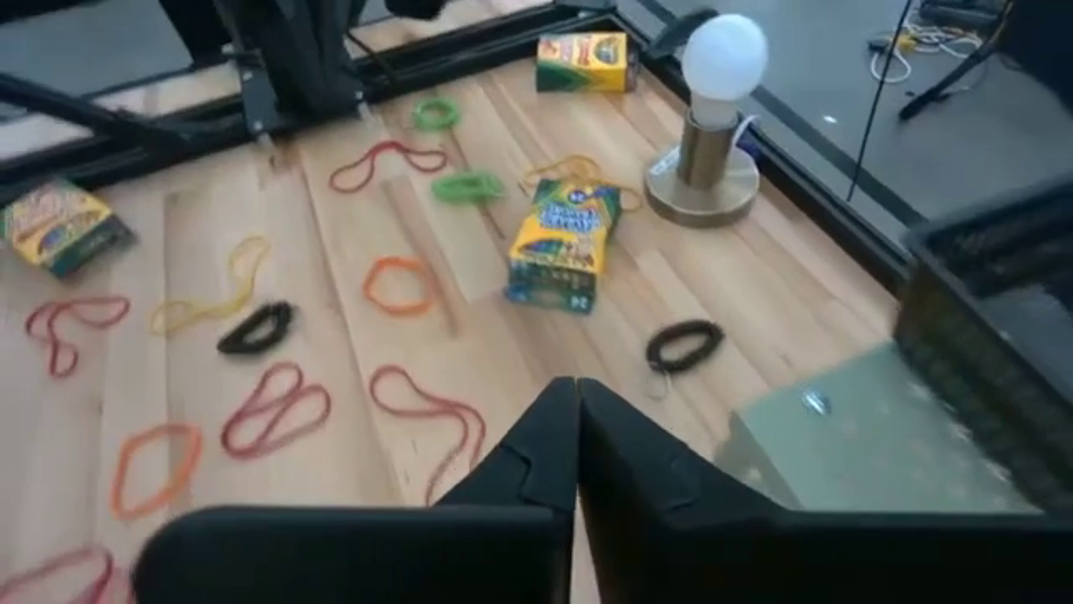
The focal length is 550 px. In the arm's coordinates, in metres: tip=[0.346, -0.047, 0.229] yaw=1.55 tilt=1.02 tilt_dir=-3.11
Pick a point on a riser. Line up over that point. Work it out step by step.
Riser: pixel (855, 438)
Going straight down, the gripper lands: below the image
Error right in the image ≈ 0.097 m
Error up in the image ≈ 0.027 m
Image right, in the arm's axes = (cos(yaw), sin(yaw)) = (cos(1.55), sin(1.55)) = (0.021, 1.000)
Image up, in the arm's axes = (-sin(yaw), cos(yaw)) = (-1.000, 0.021)
Move = error right · image right + error up · image up = 0.097 · (0.021, 1.000) + 0.027 · (-1.000, 0.021) = (-0.025, 0.098) m
Goal = tip + move = (0.346, -0.047) + (-0.025, 0.098) = (0.321, 0.051) m
Distance to move = √((-0.025)² + 0.098²) = 0.101 m
Lined up before moving (within 0.02 m)? 0.101 ≥ 0.02, so no
